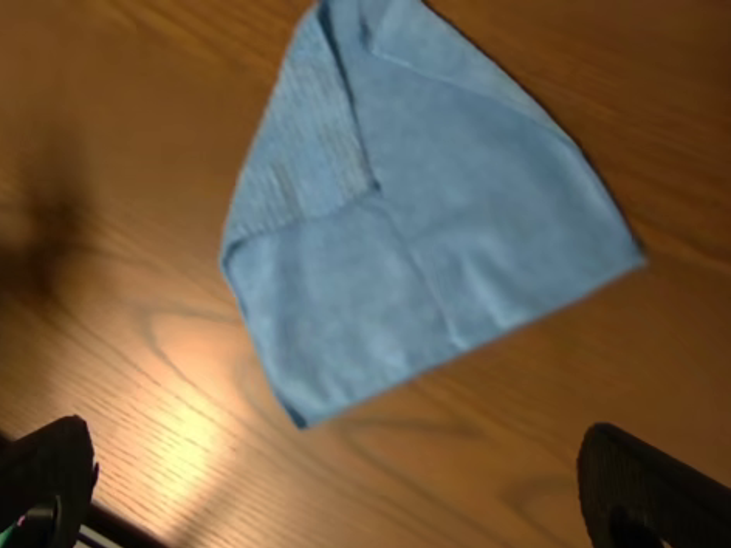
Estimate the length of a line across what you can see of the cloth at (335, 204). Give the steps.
Real span: about 27.6 cm
Edge pixels: (221, 260), (539, 107)
Span in the image = sqrt((539 - 221)^2 + (260 - 107)^2) = 353 px
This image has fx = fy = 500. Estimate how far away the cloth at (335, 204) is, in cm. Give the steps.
Depth = focal length * real span / span in the image = 500 * 27.6 / 353 = 39.1 cm
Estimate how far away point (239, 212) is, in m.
0.407
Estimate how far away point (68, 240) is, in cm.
43.2
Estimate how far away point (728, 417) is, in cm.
36.7
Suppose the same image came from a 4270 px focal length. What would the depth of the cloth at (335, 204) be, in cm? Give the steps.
Depth = focal length * real span / span in the image = 4270 * 27.6 / 353 = 333.9 cm
